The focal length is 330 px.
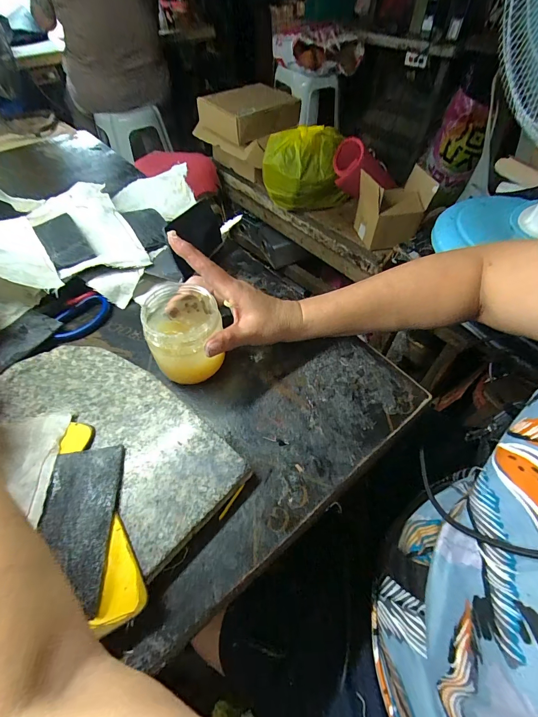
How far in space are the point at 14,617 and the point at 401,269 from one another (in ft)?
1.272

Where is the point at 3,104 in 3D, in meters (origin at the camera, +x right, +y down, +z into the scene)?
(-1.069, -1.023, 1.314)

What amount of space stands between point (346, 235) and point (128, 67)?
1.154m

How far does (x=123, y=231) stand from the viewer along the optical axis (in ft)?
1.589

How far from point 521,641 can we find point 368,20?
238.0 centimetres

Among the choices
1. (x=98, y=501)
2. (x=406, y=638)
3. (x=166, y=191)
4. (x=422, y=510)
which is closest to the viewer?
(x=98, y=501)

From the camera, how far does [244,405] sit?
0.340m

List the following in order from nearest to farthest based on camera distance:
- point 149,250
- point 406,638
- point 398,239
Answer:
1. point 406,638
2. point 149,250
3. point 398,239

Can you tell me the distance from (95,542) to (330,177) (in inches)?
39.98

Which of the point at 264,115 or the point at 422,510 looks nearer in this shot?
the point at 422,510

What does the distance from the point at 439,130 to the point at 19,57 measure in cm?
194.6

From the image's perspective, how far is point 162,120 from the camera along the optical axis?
1576mm

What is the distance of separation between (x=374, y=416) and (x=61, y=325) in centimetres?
37.9

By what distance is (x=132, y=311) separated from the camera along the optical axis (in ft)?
1.420

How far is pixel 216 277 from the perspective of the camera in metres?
0.320

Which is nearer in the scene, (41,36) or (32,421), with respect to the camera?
(32,421)

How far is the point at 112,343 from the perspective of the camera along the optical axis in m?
0.398

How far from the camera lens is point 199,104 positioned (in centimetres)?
101.8

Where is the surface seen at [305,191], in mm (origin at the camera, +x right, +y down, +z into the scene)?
(105, -483, 943)

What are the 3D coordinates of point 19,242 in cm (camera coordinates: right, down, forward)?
(-34.0, -15.8, 44.6)

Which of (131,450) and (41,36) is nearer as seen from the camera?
(131,450)

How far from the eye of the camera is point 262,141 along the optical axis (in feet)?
3.298

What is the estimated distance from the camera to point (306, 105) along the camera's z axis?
5.614ft
